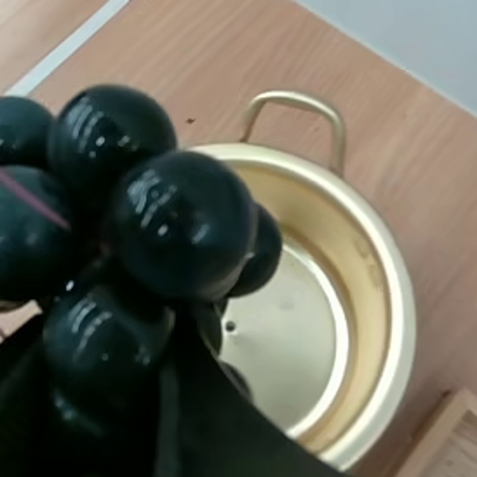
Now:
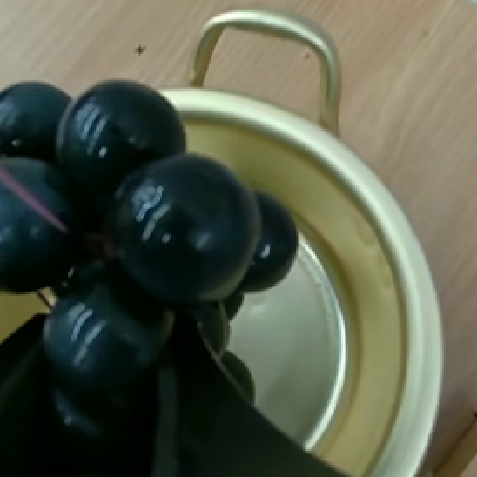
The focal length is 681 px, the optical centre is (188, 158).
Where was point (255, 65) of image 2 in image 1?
[277, 135]
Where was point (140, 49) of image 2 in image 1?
[190, 120]
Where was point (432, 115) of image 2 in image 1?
[410, 175]
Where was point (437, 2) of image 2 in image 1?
[413, 94]
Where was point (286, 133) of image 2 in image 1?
[306, 175]
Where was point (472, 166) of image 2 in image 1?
[439, 213]
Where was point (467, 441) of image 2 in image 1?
[436, 410]
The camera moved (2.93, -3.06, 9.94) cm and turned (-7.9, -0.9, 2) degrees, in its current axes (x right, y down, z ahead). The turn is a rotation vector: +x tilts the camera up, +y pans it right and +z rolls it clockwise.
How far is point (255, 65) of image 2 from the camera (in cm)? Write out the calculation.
Same point in image 1: (277, 135)
Lens distortion: small
Corrected for the turn = (277, 135) rotated by (7.9, 0.9, -2) degrees = (287, 36)
Shift in x = 287 - 255 = 32 px
Pixels from centre = 287 - 188 = 99 px
Depth = (focal length * move right - pixels from centre * move ahead) / shift = (681 * 2.93 - 99 * 9.94) / 32 = (1995.33 - 984.06) / 32 = 1011.27 / 32 = 31.6 cm
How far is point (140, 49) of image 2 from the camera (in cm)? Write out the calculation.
Same point in image 1: (190, 120)
Lens distortion: small
Corrected for the turn = (190, 120) rotated by (7.9, 0.9, -2) degrees = (198, 24)
Shift in x = 198 - 140 = 58 px
Pixels from centre = 198 - 188 = 10 px
Depth = (focal length * move right - pixels from centre * move ahead) / shift = (681 * 2.93 - 10 * 9.94) / 58 = (1995.33 - 99.4) / 58 = 1895.93 / 58 = 32.7 cm
